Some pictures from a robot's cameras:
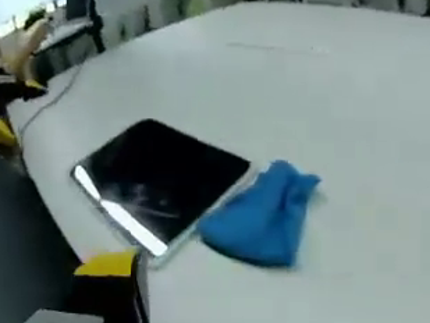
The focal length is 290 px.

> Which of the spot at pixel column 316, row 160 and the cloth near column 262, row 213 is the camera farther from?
the spot at pixel column 316, row 160
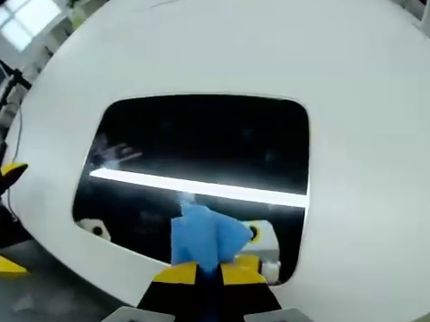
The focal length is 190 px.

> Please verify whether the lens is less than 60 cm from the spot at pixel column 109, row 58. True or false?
true
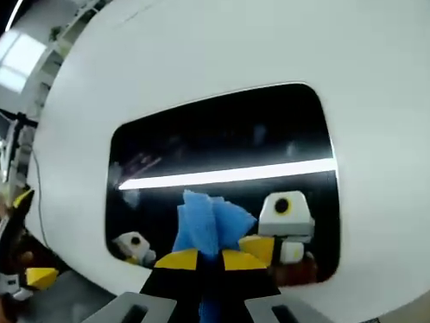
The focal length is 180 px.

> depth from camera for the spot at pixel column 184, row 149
16.0 cm
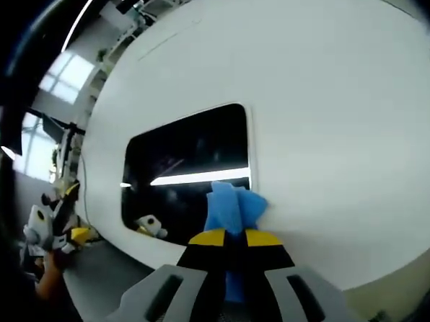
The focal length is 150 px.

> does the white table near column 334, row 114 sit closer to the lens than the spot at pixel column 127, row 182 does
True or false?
true
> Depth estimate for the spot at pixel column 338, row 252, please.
8.4 cm
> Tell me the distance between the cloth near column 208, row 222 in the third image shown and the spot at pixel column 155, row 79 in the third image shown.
19.1 cm
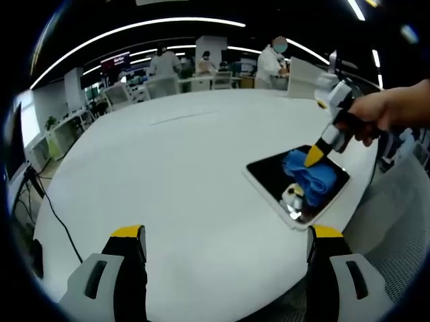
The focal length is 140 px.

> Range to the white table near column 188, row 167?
28.4 cm
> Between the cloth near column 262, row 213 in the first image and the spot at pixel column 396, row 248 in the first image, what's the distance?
12.4 cm
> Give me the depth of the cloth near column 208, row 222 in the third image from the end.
10.6 cm
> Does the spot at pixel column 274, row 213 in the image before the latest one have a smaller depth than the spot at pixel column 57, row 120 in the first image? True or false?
true
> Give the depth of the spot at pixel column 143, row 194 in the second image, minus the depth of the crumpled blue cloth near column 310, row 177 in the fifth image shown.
-6.2 cm
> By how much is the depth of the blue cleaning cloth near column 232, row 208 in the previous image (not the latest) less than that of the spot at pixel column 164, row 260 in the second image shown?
2.8 cm
